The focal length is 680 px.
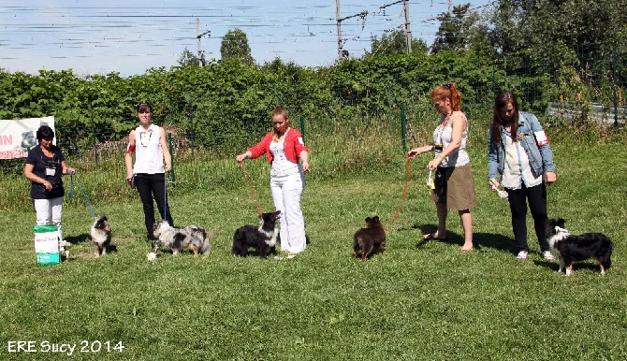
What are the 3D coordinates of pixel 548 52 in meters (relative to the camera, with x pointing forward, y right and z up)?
(18.47, 6.40, 3.47)

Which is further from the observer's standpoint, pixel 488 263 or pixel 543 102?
pixel 543 102

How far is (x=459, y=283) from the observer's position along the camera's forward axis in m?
6.54

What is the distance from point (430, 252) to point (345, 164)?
287 inches

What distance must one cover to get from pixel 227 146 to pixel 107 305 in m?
9.75

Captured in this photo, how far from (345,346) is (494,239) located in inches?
158

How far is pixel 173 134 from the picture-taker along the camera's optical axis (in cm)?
1702

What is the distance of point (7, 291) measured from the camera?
7.10 meters

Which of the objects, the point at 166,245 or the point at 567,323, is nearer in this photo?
the point at 567,323

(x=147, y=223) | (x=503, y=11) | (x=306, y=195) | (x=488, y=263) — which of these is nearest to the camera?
(x=488, y=263)

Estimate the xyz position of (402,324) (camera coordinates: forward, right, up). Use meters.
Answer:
(5.53, 0.73, -1.17)

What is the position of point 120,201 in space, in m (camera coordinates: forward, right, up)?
(13.95, -3.97, -0.43)

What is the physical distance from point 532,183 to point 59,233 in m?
5.61

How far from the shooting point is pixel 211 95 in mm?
19922

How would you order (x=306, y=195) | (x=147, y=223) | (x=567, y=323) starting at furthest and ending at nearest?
(x=306, y=195) > (x=147, y=223) > (x=567, y=323)

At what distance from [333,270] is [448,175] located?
190 cm

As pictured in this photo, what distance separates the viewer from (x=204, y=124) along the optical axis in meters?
16.6

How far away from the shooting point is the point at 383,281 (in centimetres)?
671

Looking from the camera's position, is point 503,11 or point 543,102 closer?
point 543,102

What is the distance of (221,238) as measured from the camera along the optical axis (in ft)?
31.8

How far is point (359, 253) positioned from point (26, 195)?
8.67m

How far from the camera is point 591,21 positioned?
24656mm

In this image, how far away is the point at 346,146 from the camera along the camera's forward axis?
609 inches
